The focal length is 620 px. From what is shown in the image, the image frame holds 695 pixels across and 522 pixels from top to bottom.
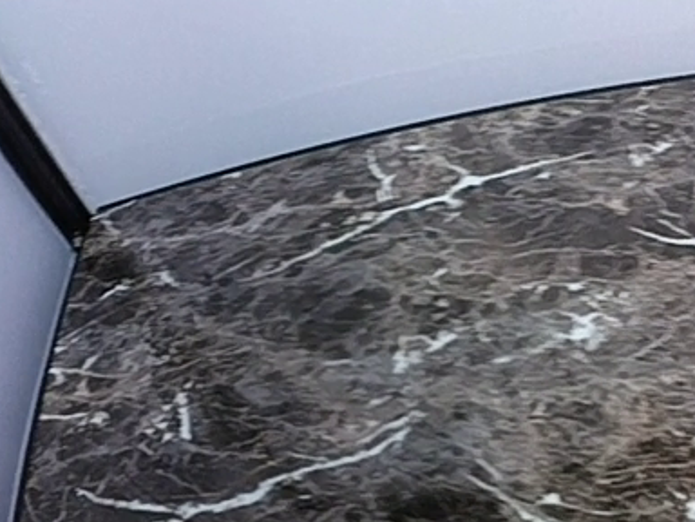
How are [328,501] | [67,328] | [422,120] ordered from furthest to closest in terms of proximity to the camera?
[422,120] > [67,328] > [328,501]

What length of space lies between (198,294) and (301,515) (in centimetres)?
20.4

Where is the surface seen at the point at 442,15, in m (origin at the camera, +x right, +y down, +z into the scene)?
(0.079, -0.210, 0.499)

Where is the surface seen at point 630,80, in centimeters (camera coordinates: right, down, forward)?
(27.2, -17.8, 54.2)

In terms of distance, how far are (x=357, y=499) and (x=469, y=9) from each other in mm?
397

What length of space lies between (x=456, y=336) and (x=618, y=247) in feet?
0.431

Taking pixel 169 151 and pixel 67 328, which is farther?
pixel 169 151

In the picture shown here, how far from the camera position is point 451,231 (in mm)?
449

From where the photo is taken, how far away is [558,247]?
41.5 cm

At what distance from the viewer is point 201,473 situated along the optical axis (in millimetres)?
365

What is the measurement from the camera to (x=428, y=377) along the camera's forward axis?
37.2 centimetres

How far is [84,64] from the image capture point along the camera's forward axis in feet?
1.671

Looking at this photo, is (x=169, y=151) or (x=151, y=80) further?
(x=169, y=151)

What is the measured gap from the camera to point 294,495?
1.117 feet

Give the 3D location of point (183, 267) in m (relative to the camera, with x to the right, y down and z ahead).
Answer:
(-0.134, 0.004, 0.499)

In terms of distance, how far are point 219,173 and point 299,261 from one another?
0.185 meters

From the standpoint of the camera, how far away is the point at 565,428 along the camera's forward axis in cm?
32.6

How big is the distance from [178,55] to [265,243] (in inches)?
7.39

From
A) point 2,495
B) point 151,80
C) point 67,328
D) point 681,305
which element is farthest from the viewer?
point 151,80

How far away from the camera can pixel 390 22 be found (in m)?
0.503

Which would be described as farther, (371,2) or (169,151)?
(169,151)

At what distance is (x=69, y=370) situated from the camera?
45.4 centimetres

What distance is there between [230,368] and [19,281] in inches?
9.96
